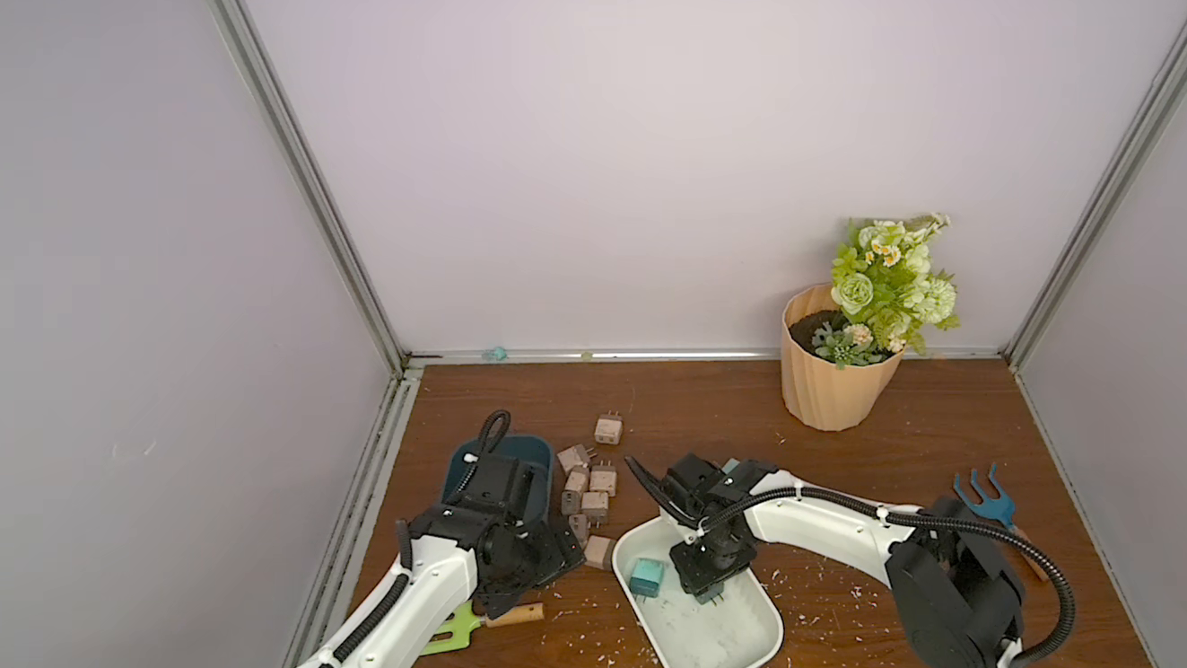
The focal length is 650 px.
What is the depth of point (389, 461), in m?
1.112
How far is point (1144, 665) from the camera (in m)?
0.875
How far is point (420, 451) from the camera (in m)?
1.114
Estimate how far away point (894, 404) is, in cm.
113.0
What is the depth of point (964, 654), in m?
0.515
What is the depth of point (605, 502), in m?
1.012
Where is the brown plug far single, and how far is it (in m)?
(607, 427), 1.108 m
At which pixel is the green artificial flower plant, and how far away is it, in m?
(887, 294), 0.934 m
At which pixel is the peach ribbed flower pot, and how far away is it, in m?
(820, 392), 1.034 m
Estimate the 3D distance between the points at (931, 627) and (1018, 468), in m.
0.681
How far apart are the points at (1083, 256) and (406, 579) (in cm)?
109.8
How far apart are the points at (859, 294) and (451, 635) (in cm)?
74.5
